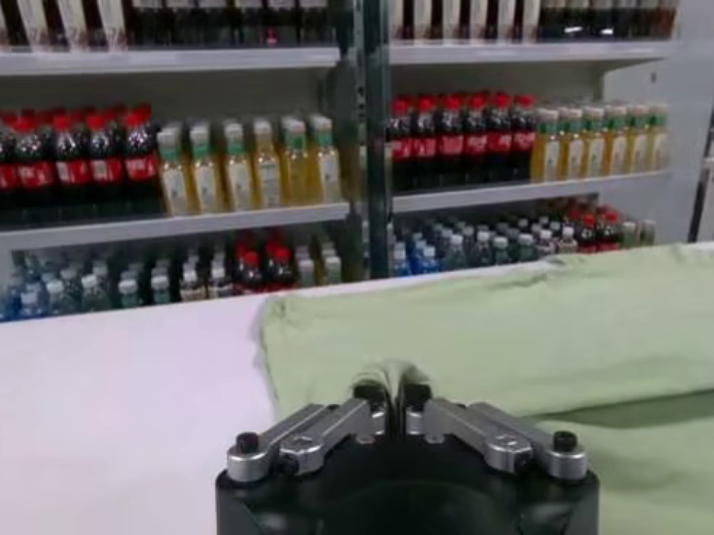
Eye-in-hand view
Tell me which of the spot at column 47, row 348 and the spot at column 50, row 306 is more distant from the lens.
Options: the spot at column 47, row 348 | the spot at column 50, row 306
the spot at column 50, row 306
Depth of the spot at column 293, row 21 from the viewer?
Options: 4.548 metres | 2.250 metres | 1.113 metres
1.113 metres
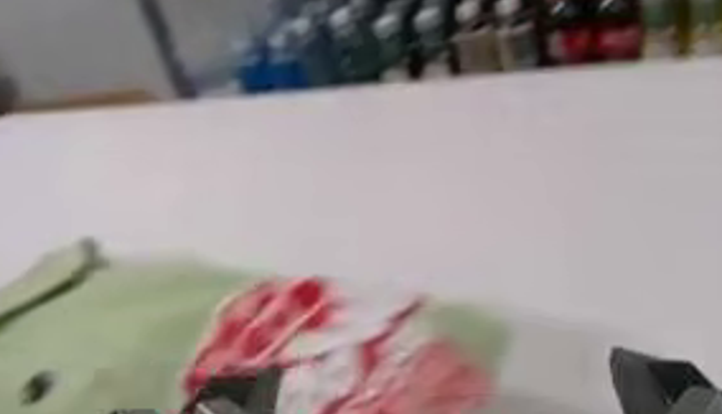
Tell me which of the spot at column 362, row 252 and the spot at column 47, row 212 is more distant from the lens.
Options: the spot at column 362, row 252 | the spot at column 47, row 212
the spot at column 47, row 212
Depth of the spot at column 242, row 318 from the viewer?
Options: 0.249 metres | 0.403 metres | 0.652 metres
0.403 metres
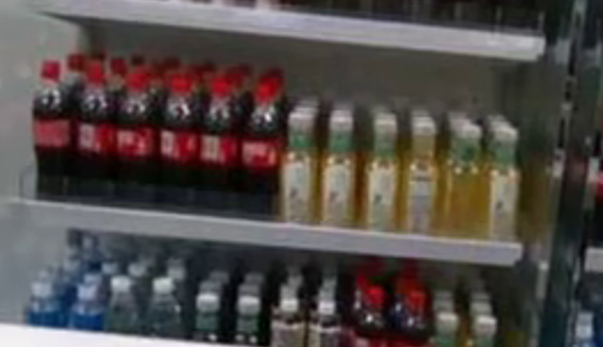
Depth of the spot at column 125, row 95 from the viewer?
Options: 1.354 metres | 0.445 metres | 2.363 metres | 0.776 metres
1.354 metres
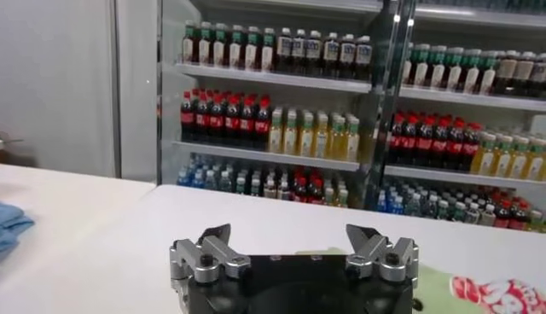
Depth of the spot at column 215, row 32 from the viewer?
Options: 0.639 metres | 1.268 metres | 0.322 metres | 2.513 metres
1.268 metres
